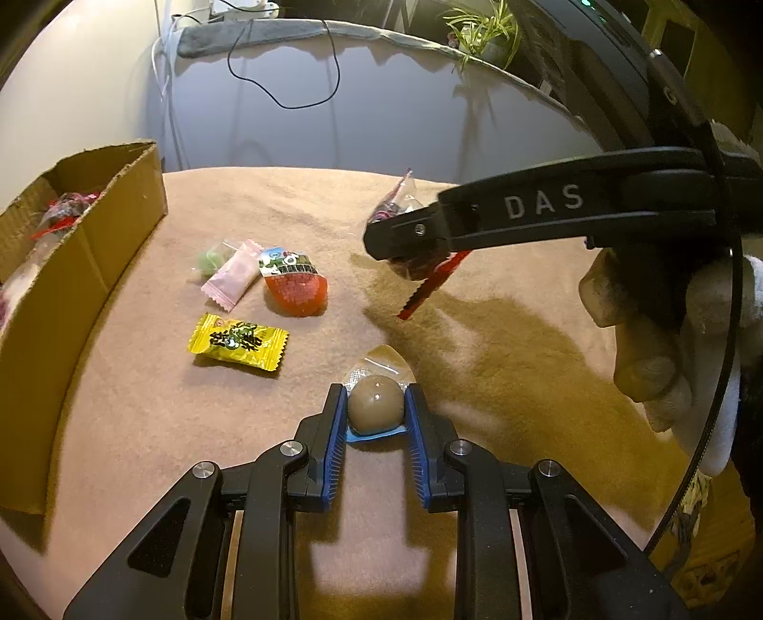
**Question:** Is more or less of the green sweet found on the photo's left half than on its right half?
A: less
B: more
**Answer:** B

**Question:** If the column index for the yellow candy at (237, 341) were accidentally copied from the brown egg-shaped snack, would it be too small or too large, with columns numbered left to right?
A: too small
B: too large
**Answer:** B

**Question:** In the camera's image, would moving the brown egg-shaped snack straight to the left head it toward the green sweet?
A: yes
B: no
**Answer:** A

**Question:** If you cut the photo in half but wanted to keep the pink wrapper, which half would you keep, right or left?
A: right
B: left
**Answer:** B

